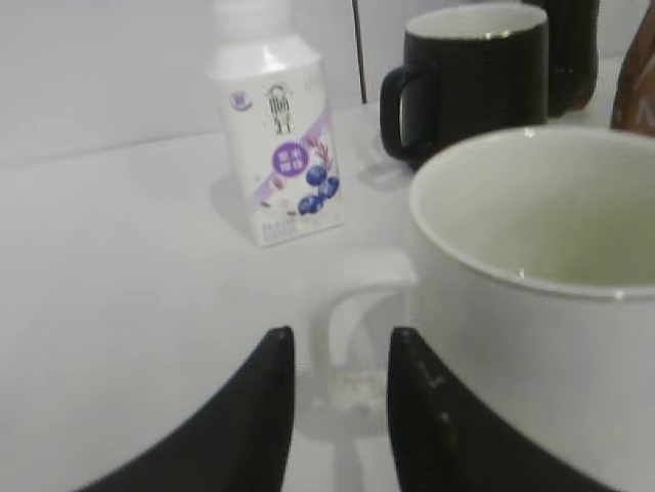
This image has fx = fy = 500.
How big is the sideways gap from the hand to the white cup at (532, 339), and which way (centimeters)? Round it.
right by 4 cm
